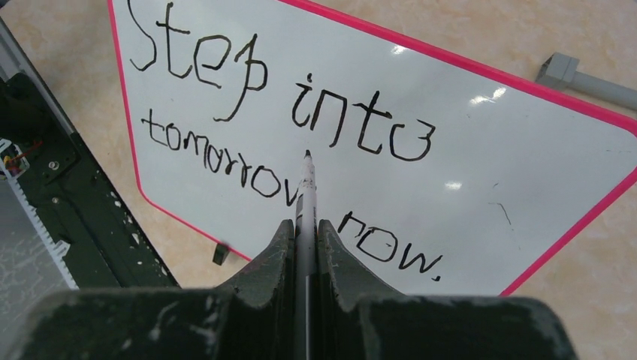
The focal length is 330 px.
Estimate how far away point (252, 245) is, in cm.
38.6
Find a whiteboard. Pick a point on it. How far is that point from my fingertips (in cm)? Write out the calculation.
Where the fingertips would meet: pixel (310, 227), depth: about 14.9 cm
Whiteboard: pixel (472, 164), depth: about 22.6 cm
Forward = object depth - fingertip depth = 22.6 - 14.9 = 7.7 cm
Right of the fingertips: about 11.1 cm
Down from the fingertips: about -3.3 cm
Total distance = sqrt(forward^2 + right^2 + down^2) = sqrt(7.7^2 + 11.1^2 + (-3.3)^2) = 13.9 cm
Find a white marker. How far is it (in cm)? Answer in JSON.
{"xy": [306, 202], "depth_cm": 15.4}
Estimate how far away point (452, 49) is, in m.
0.442
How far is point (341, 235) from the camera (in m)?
0.317
